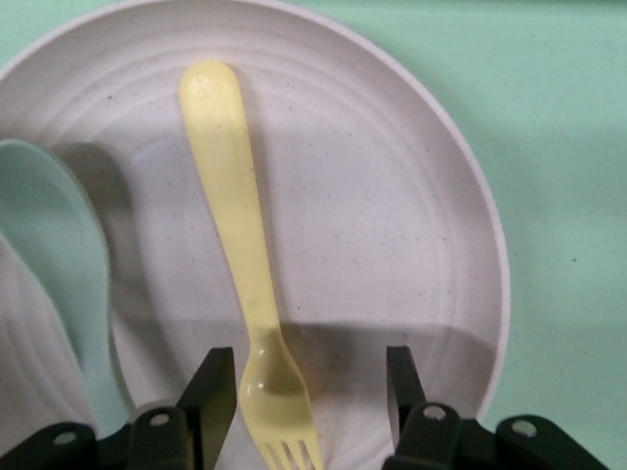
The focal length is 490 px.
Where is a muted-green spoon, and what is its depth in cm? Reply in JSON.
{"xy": [37, 204], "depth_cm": 16.5}
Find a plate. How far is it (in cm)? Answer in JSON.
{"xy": [385, 241], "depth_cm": 17.9}
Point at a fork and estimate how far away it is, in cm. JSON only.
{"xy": [272, 394], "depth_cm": 17.4}
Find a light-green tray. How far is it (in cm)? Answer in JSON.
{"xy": [594, 93], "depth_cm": 17.0}
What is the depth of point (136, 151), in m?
0.178
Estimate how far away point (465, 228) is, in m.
0.169
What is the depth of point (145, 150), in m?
0.178
